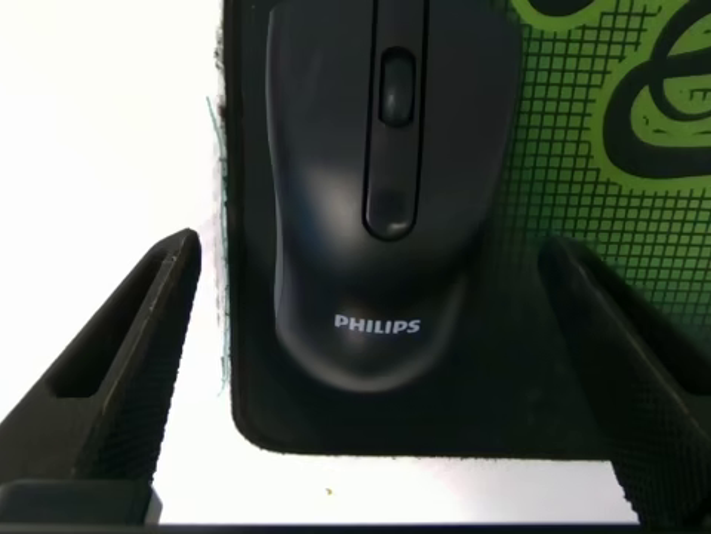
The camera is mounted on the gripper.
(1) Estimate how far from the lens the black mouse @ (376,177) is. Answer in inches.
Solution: 3.9 inches.
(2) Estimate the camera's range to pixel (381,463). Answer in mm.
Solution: 172 millimeters.
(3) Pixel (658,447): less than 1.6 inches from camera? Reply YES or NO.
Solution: NO.
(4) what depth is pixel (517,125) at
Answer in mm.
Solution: 135 millimeters.
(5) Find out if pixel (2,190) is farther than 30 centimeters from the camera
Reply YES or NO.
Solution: NO.
